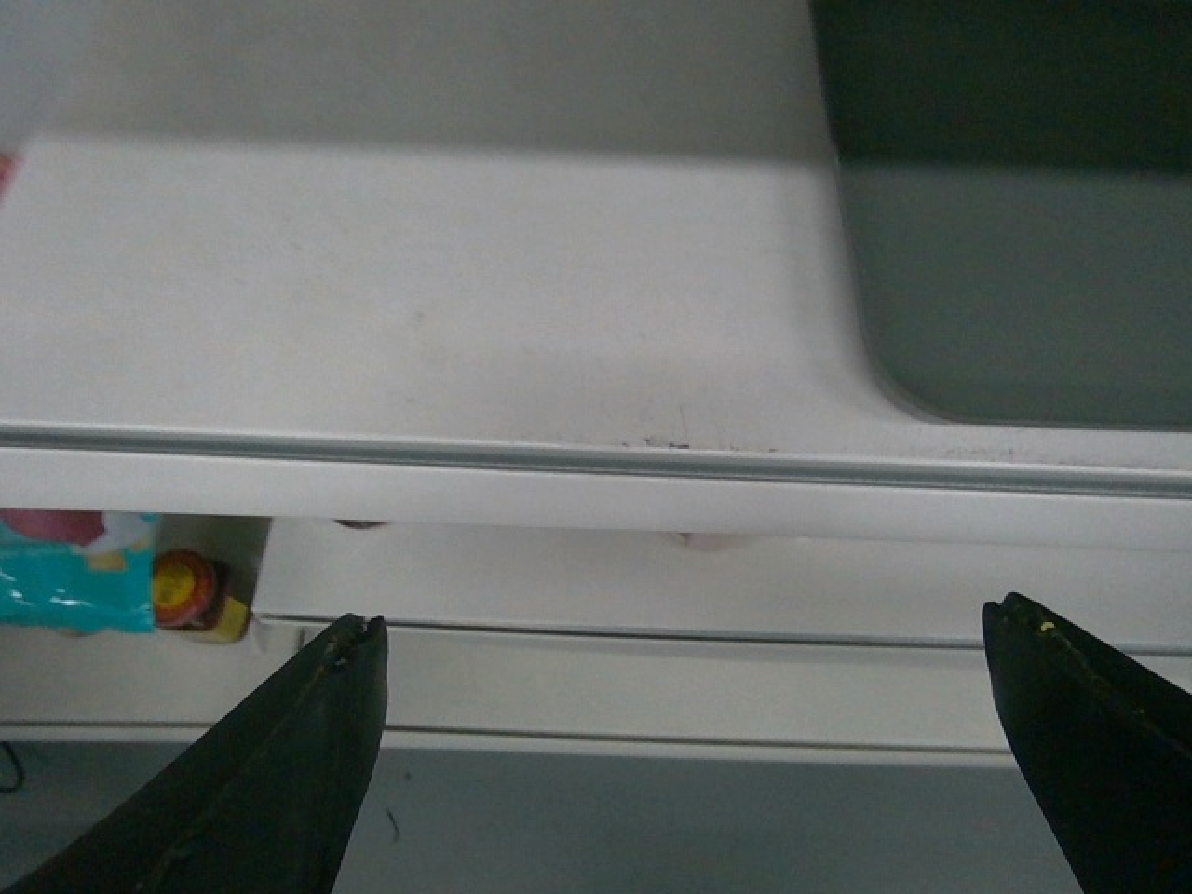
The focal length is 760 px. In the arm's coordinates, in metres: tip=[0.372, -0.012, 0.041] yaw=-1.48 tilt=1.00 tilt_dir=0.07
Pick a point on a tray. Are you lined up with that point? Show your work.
Tray: pixel (1023, 222)
Going straight down, the gripper lands at: (641, 740)
Offset right in the picture ≈ 0.150 m
Offset up in the picture ≈ 0.181 m
Picture right, in the arm's axes = (cos(yaw), sin(yaw)) = (cos(-1.48), sin(-1.48)) = (0.091, -0.996)
Picture up, in the arm's axes = (-sin(yaw), cos(yaw)) = (0.996, 0.091)
Move = offset right · picture right + offset up · picture up = 0.150 · (0.091, -0.996) + 0.181 · (0.996, 0.091) = (0.194, -0.133) m
Goal = tip + move = (0.372, -0.012) + (0.194, -0.133) = (0.566, -0.145) m
Length of the move = √(0.194² + (-0.133)²) = 0.235 m
Lined up (within 0.02 m)? 0.235 ≥ 0.02, so no
